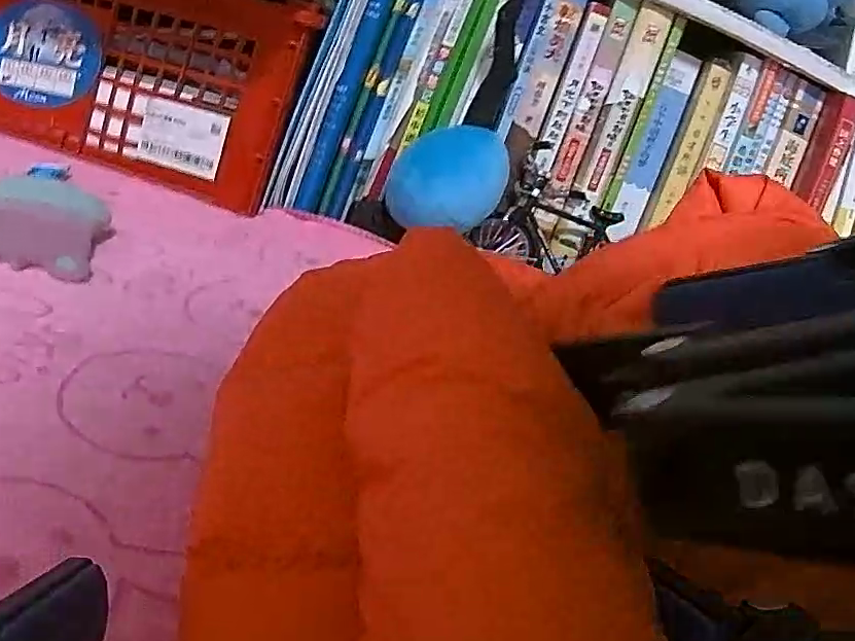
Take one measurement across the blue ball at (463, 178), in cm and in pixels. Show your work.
Real span ≈ 7.1 cm
Endpoints: (389, 173), (507, 182)
Span in pixels = √((507 - 389)² + (182 - 173)²) = 118 px
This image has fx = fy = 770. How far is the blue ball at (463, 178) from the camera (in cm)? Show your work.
Depth = focal length × real span / span in pixels = 770 × 7.1 / 118 = 46.3 cm
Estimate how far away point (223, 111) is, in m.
0.452
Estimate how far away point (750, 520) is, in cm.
8.2
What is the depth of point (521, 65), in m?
0.456
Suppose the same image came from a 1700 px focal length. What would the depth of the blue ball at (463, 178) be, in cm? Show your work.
Depth = focal length × real span / span in pixels = 1700 × 7.1 / 118 = 102.3 cm
